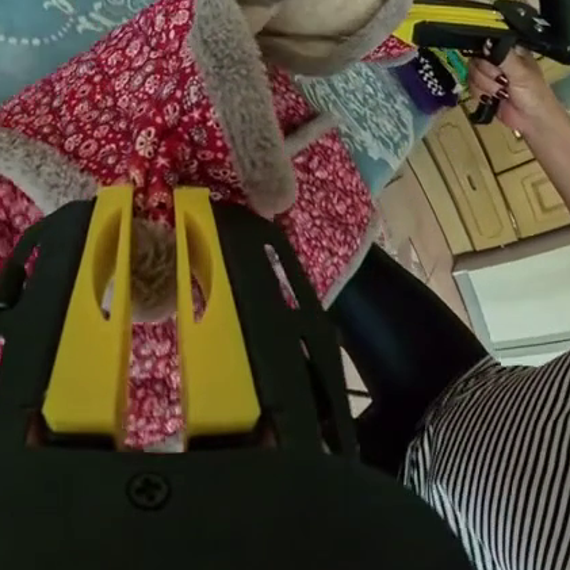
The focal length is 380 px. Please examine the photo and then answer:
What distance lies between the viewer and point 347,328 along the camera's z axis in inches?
28.39

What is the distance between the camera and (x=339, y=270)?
2.034ft

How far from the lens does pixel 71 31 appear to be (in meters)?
0.41

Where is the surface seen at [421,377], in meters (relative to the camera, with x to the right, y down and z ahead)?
(0.244, 0.163, 0.670)

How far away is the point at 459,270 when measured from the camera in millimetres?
2354

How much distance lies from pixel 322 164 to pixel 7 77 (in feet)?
1.63

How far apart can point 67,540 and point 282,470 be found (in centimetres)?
3.4

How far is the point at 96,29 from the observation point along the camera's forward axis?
43.6 cm

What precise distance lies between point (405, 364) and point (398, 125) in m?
0.59

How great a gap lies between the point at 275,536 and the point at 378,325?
0.67 meters

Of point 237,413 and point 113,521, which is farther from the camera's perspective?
point 237,413

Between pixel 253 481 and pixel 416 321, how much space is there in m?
0.68

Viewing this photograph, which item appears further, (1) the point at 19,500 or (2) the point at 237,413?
(2) the point at 237,413

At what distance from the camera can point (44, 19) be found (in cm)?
37.8

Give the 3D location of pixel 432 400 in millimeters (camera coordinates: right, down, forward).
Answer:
(259, 198, 646)

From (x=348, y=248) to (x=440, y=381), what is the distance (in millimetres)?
285

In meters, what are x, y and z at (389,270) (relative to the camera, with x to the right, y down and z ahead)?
(0.198, -0.023, 0.733)

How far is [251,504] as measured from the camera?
55 mm

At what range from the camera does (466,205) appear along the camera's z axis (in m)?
2.18

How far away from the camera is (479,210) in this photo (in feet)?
7.05
